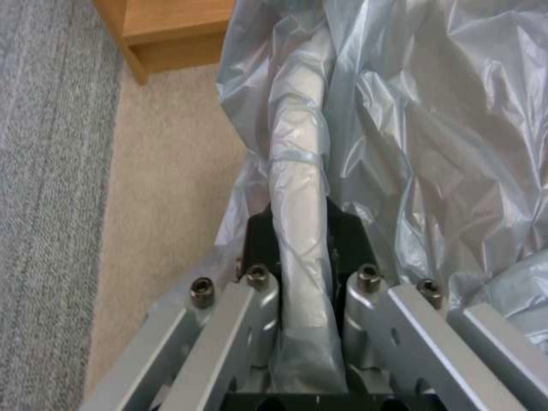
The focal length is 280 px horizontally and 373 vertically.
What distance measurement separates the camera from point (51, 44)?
47.0cm

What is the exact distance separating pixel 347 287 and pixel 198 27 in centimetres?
36.4

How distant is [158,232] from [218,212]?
7.9cm

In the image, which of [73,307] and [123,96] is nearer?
[73,307]

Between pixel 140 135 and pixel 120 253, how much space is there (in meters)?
0.13

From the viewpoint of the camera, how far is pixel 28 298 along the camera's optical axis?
34.6cm

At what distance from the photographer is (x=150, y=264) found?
0.35 metres

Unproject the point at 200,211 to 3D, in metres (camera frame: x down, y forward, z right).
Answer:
(0.005, 0.366, -0.096)

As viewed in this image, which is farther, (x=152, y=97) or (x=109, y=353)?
(x=152, y=97)

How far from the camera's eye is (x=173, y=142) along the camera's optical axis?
15.65 inches

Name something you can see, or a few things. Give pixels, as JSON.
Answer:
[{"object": "bag", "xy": [300, 189]}]

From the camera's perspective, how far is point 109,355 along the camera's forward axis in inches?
12.56

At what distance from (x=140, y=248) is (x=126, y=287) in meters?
0.04

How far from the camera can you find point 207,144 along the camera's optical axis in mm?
392

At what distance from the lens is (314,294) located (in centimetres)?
9.4

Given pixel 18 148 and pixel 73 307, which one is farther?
pixel 18 148

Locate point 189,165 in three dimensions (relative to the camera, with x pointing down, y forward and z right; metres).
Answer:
(-0.042, 0.386, -0.117)

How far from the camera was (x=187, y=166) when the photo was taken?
1.264 ft
